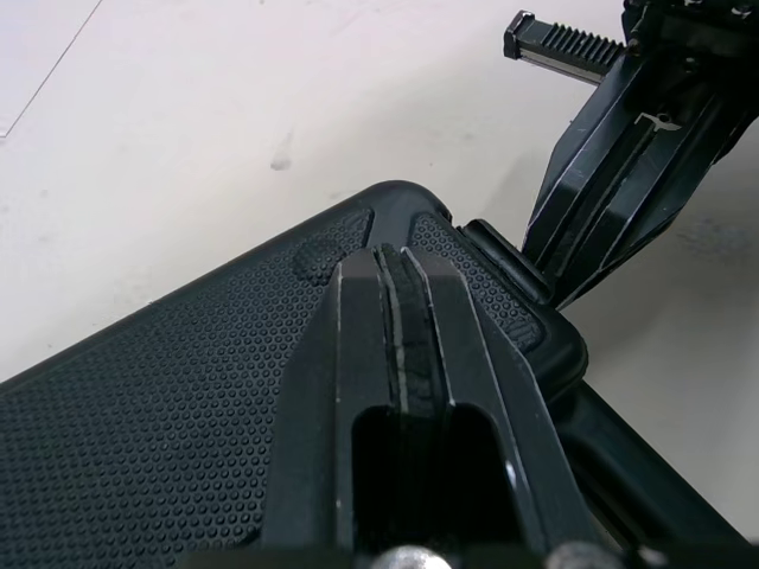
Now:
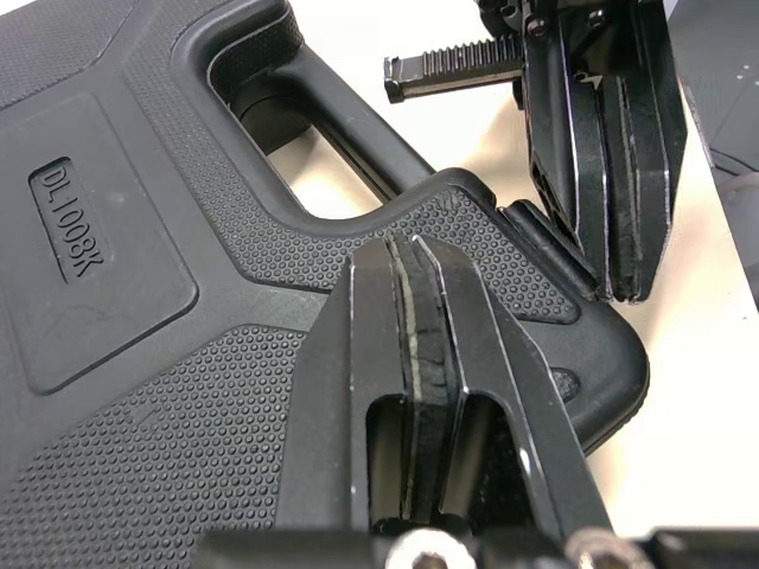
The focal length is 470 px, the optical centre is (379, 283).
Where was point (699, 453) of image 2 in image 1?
out of view
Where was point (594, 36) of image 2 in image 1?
moved
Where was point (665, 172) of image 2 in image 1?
moved
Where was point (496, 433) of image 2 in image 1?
on the gripper
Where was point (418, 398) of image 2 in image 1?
moved
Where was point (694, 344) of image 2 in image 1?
out of view
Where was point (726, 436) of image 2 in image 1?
out of view
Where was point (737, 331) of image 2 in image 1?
out of view
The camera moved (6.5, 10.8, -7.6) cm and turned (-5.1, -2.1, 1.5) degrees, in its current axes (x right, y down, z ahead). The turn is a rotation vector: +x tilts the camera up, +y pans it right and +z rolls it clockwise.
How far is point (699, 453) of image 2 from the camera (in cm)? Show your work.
Same point in image 1: out of view, so can't triangulate
Estimated depth: about 12.6 cm
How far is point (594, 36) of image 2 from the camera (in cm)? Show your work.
Same point in image 1: it moved, so can't triangulate
Estimated depth: about 12.4 cm
